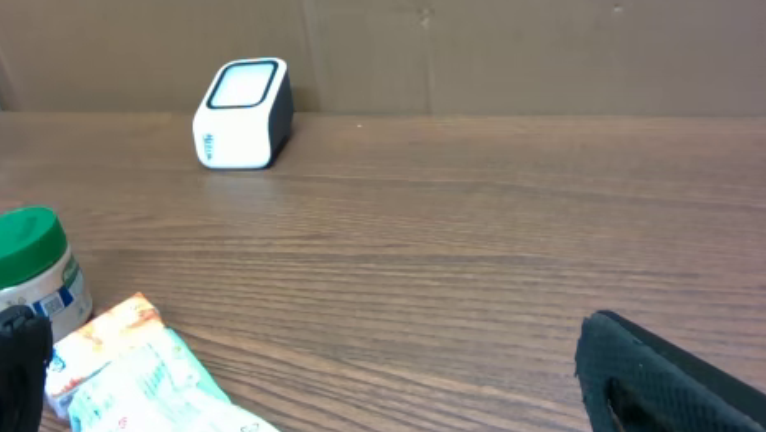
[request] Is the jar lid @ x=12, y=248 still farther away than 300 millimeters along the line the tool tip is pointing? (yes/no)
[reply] no
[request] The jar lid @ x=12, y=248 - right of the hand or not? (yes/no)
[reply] no
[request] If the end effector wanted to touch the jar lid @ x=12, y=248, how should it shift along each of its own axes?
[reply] 204 millimeters to the left, 135 millimeters down, 210 millimeters forward
